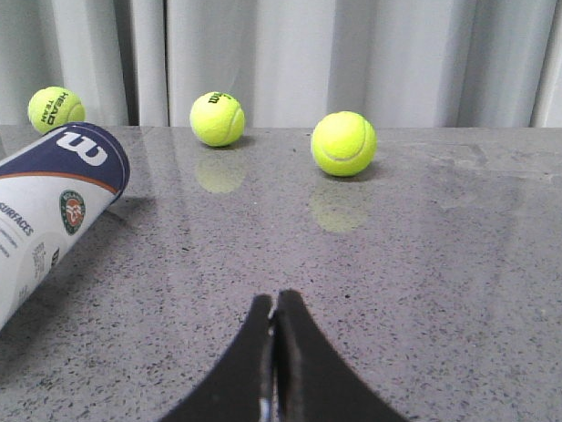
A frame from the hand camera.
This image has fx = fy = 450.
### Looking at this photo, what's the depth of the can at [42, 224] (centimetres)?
I'd say 26.7 centimetres.

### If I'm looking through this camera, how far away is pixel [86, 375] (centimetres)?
Estimated at 22.1 centimetres.

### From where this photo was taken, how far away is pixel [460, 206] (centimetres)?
It's about 40.6 centimetres away.

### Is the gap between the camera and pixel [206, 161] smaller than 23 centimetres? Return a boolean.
False

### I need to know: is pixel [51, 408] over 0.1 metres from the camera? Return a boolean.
True

